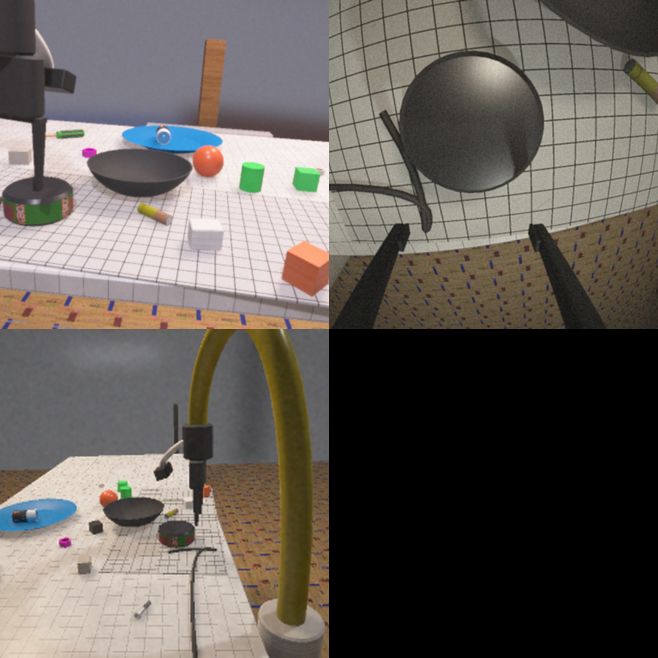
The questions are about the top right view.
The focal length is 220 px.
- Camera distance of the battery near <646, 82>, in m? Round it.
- Roughly 0.14 meters.
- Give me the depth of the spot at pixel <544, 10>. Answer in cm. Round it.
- I'd say 13 centimeters.
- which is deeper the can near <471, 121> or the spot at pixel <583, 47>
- The spot at pixel <583, 47> is deeper.
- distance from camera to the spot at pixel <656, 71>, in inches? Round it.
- Estimated at 6 inches.
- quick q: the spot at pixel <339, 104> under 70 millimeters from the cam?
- no
